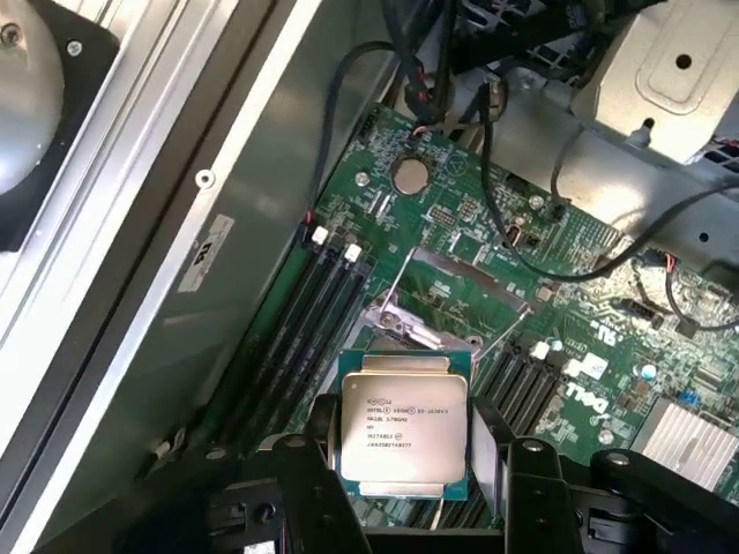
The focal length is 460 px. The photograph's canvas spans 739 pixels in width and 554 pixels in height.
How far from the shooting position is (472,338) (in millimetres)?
263

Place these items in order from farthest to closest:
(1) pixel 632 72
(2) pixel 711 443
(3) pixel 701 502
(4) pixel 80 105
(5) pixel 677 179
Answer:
1. (4) pixel 80 105
2. (5) pixel 677 179
3. (2) pixel 711 443
4. (1) pixel 632 72
5. (3) pixel 701 502

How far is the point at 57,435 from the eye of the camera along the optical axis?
11.7 cm

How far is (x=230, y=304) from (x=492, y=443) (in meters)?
0.15

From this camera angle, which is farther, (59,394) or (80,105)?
(80,105)

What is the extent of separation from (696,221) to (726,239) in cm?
2.1

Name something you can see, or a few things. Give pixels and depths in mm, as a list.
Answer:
- cpu (402, 434): 139 mm

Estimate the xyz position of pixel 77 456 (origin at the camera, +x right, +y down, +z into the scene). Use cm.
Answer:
(-7.6, 4.6, 11.8)

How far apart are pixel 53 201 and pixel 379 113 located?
221 millimetres

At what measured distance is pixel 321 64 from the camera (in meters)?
0.17

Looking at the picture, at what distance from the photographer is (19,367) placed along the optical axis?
0.30m

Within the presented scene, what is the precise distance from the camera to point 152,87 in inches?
11.53

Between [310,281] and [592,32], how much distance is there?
18.4 cm

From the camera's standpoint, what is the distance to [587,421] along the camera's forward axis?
26.1cm

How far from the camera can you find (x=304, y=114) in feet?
0.59

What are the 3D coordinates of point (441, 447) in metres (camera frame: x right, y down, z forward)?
(0.022, 0.050, 0.138)

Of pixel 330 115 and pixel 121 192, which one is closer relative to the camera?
pixel 330 115

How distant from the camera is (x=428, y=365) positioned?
0.481 feet
